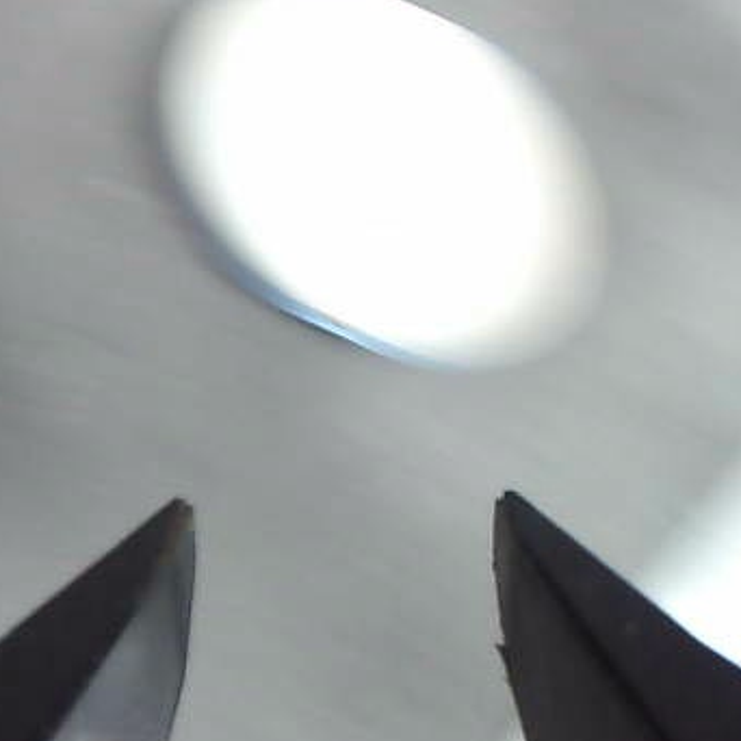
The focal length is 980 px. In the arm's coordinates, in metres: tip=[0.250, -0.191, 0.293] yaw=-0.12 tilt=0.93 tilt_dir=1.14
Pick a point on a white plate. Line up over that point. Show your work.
White plate: pixel (380, 165)
Going straight down, the gripper lands at: (60, 730)
Error right in the picture ~ 0.120 m
Error up in the picture ~ 0.262 m
Picture right, in the arm's axes = (cos(yaw), sin(yaw)) = (cos(-0.12), sin(-0.12)) = (0.993, -0.120)
Picture up, in the arm's axes = (-sin(yaw), cos(yaw)) = (0.120, 0.993)
Move = error right * picture right + error up * picture up = 0.120 * (0.993, -0.120) + 0.262 * (0.120, 0.993) = (0.151, 0.246) m
Target = tip + move = (0.250, -0.191) + (0.151, 0.246) = (0.401, 0.055) m
Distance to move = sqrt(0.151**2 + 0.246**2) = 0.289 m
Lined up before the move (within 0.02 m)? 0.289 >= 0.02, so no
